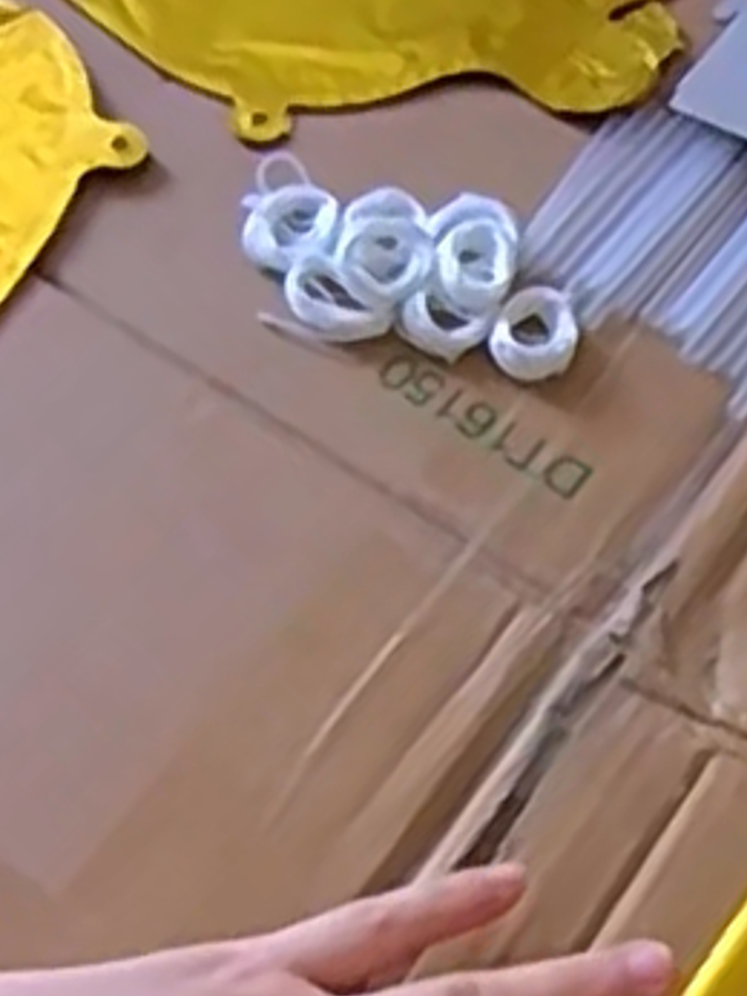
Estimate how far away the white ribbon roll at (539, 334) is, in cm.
47.4
